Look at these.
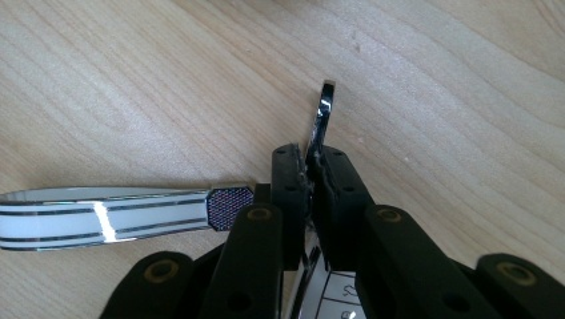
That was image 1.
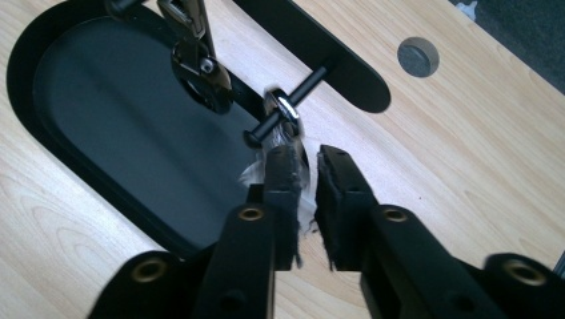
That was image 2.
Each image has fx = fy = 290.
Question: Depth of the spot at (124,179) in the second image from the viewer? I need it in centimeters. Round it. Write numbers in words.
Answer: twenty-seven centimetres

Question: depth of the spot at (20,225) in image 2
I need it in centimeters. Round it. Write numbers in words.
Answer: twenty-six centimetres

